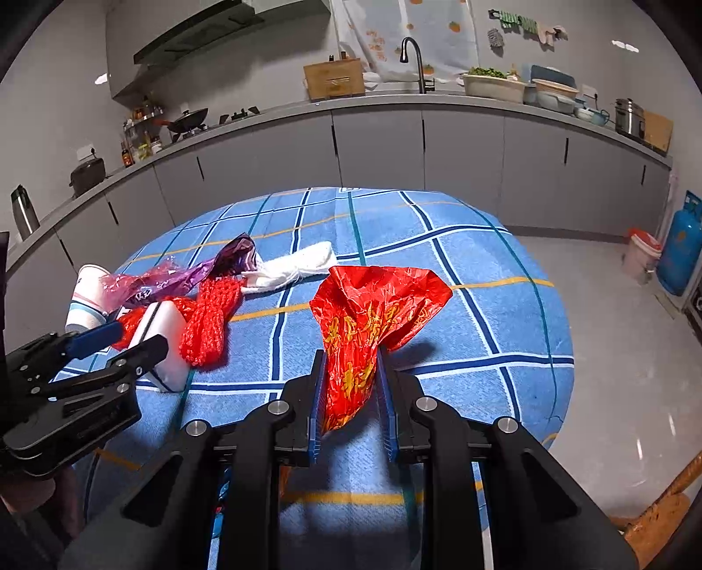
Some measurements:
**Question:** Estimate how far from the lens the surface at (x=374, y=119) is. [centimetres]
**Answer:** roughly 110.8 centimetres

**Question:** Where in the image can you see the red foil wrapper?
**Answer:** (x=368, y=315)

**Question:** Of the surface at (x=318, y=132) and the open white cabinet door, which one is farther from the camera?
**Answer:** There isn't an open white cabinet door in this view.

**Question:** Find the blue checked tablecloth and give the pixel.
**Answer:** (x=460, y=263)

